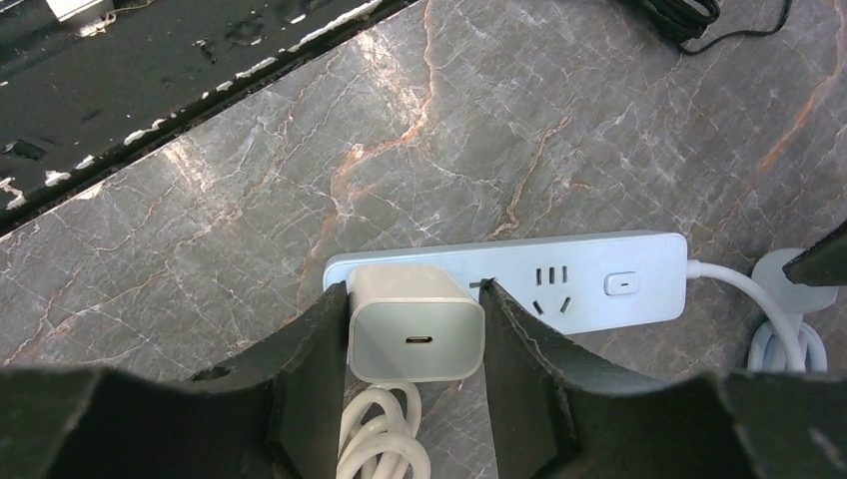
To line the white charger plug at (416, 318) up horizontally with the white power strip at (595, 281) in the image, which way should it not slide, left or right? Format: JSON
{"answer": "left"}
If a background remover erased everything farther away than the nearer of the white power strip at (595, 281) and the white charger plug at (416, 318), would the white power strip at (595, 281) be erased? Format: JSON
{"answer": "yes"}
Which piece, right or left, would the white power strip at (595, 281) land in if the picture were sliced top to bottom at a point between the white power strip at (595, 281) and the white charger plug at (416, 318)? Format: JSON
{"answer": "right"}
